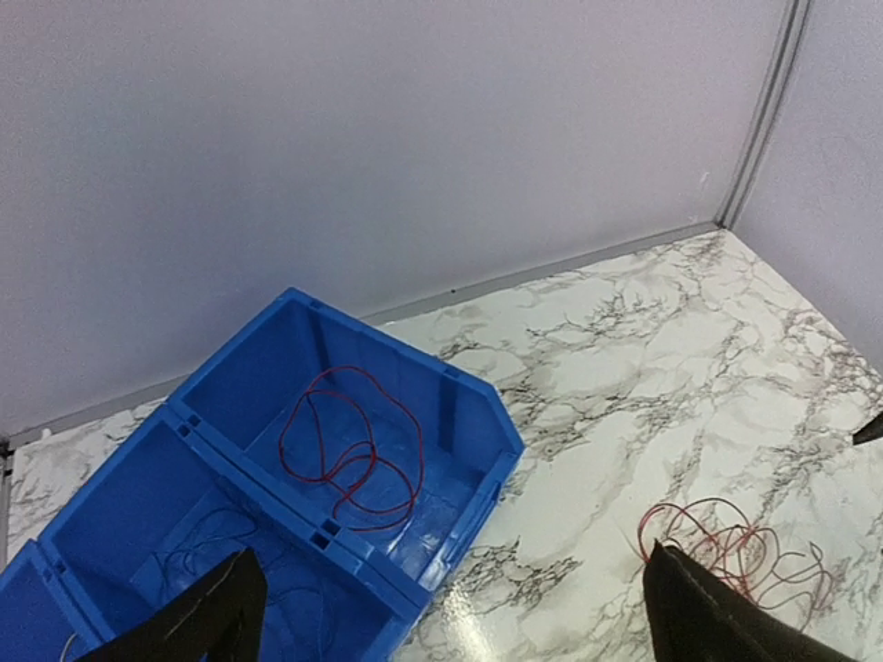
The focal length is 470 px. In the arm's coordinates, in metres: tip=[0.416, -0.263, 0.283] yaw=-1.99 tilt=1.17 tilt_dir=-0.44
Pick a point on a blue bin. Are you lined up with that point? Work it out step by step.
Blue bin: pixel (167, 506)
Where the gripper would land, going straight down: (443, 658)
Error right in the picture ≈ -0.235 m
Error up in the picture ≈ 0.097 m
Picture right, in the arm's axes = (cos(yaw), sin(yaw)) = (cos(-1.99), sin(-1.99)) = (-0.407, -0.913)
Picture up, in the arm's axes = (-sin(yaw), cos(yaw)) = (0.913, -0.407)
Move = error right · picture right + error up · picture up = -0.235 · (-0.407, -0.913) + 0.097 · (0.913, -0.407) = (0.184, 0.175) m
New position = tip + move = (0.416, -0.263) + (0.184, 0.175) = (0.600, -0.088) m
Distance to move = √(0.184² + 0.175²) = 0.254 m
Lined up (within 0.02 m)? 0.254 ≥ 0.02, so no
